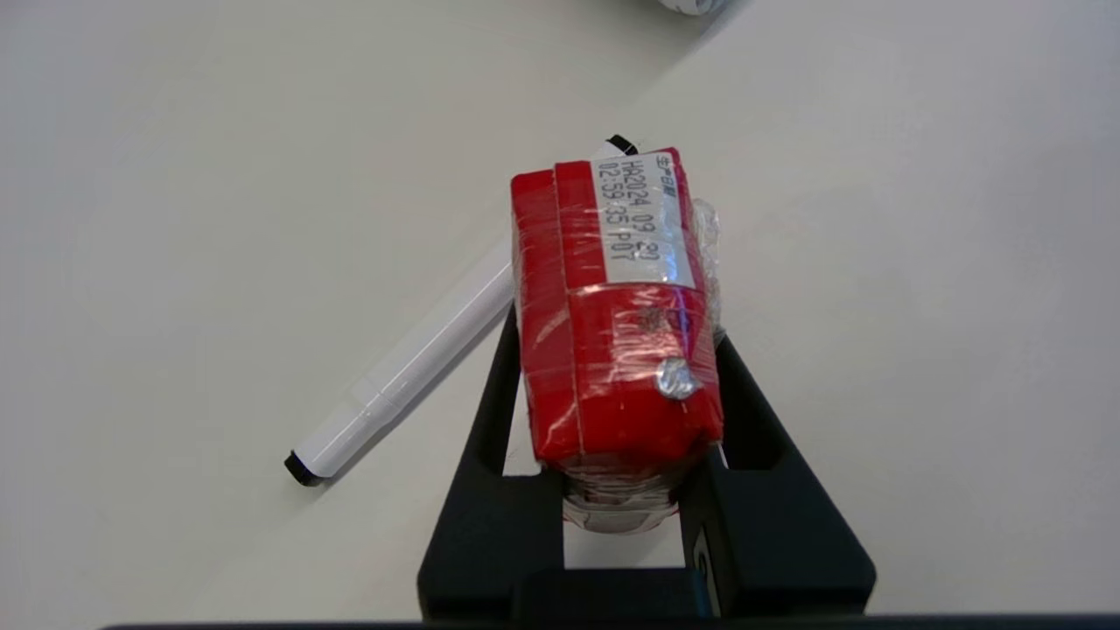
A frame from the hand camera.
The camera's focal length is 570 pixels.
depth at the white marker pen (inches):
7.0
